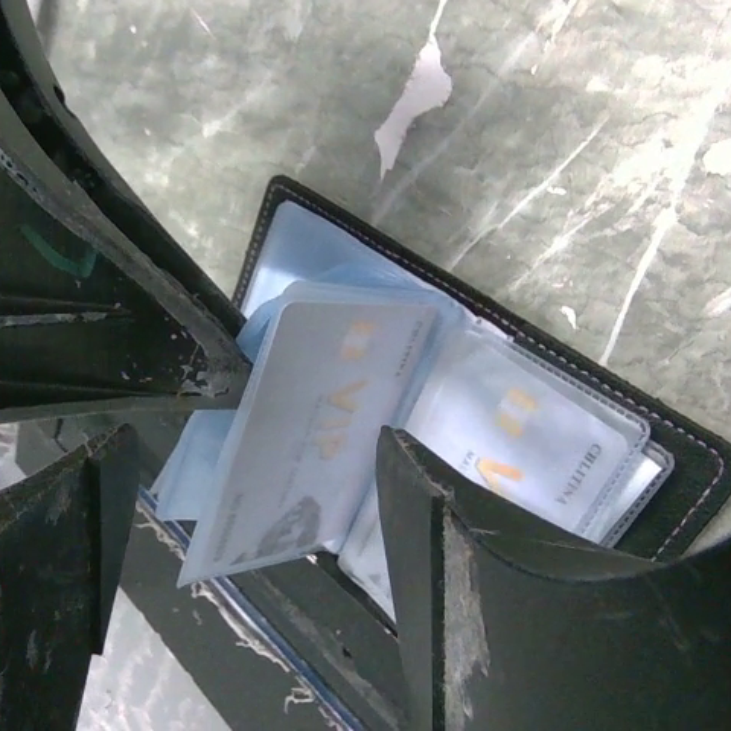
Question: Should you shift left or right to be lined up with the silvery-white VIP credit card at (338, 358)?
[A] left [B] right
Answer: [B]

